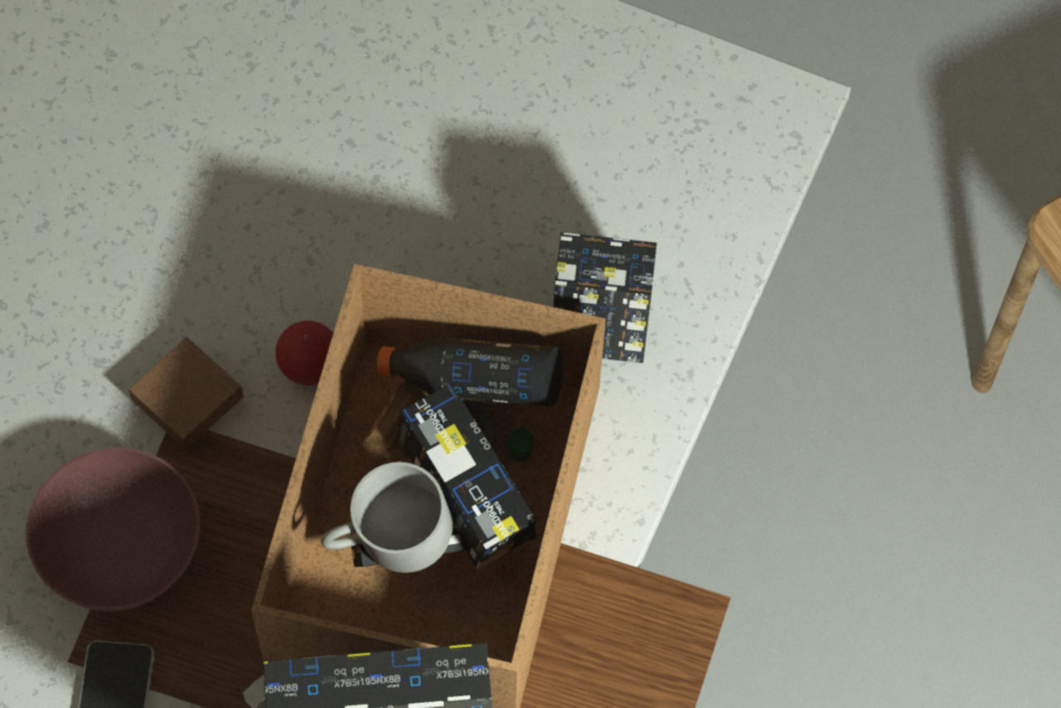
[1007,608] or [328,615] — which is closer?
[328,615]

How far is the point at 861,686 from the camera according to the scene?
11.609ft

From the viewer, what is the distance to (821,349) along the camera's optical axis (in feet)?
12.276

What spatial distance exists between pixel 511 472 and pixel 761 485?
2.905 ft

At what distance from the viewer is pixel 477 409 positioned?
2.839 m

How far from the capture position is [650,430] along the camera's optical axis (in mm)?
2861

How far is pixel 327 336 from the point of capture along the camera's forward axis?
9.323 ft

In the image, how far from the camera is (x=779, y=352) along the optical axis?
12.267ft

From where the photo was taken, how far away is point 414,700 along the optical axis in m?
2.391

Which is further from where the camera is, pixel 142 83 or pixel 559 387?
pixel 142 83

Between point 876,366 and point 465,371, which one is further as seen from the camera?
point 876,366

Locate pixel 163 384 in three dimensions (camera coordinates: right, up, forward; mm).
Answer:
(-383, -32, 2844)

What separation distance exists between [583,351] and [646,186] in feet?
0.901

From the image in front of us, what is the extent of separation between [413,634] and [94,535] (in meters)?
0.345

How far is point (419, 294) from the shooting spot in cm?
276.2

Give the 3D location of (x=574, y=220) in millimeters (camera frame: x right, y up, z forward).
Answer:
(48, 145, 2965)

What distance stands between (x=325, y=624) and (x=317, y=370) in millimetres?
346
